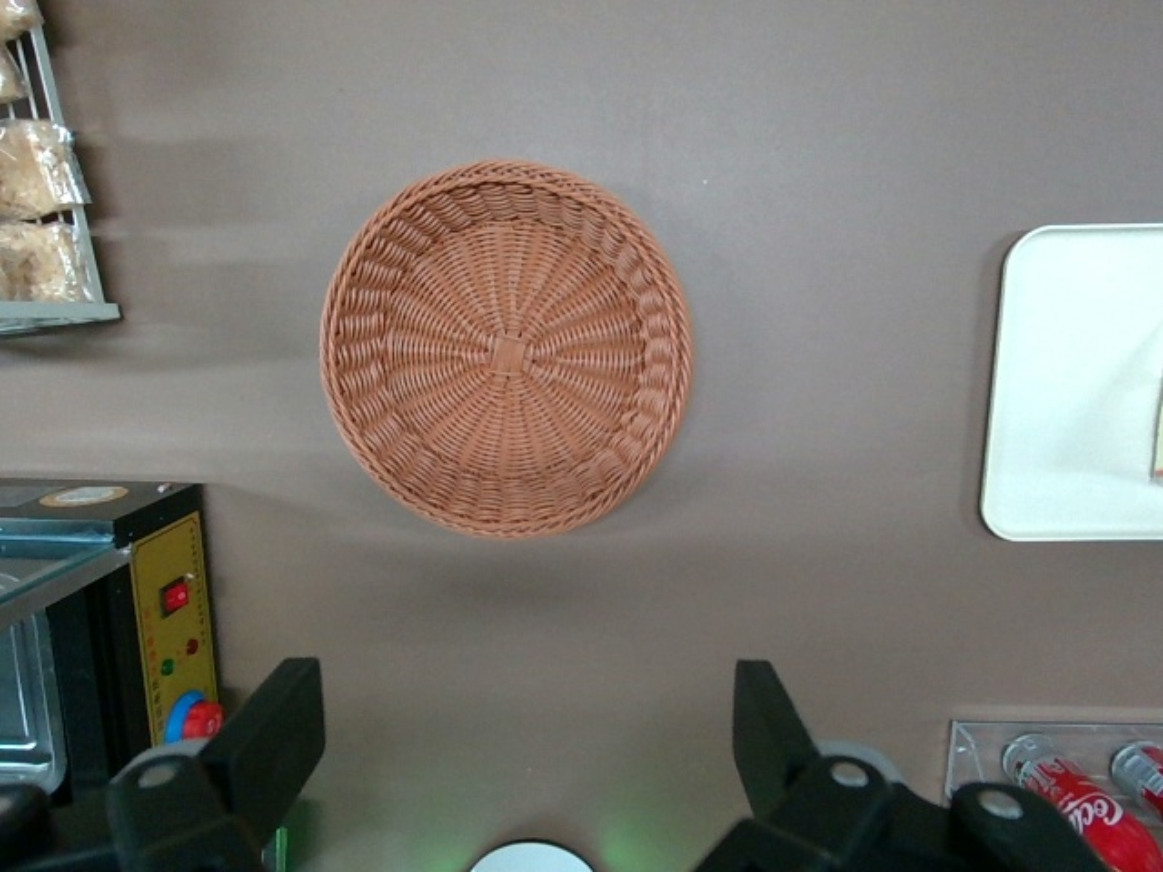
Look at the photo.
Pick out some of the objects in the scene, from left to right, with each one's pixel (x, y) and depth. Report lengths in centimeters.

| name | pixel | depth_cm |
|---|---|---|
| gray metal rack | [37, 57] | 53.7 |
| plastic-wrapped bread | [39, 262] | 55.6 |
| black toaster oven | [108, 656] | 52.5 |
| round wicker basket | [506, 346] | 58.6 |
| clear plastic tray | [976, 747] | 65.5 |
| red Coca-Cola can | [1033, 762] | 63.0 |
| white rectangular tray | [1078, 362] | 58.4 |

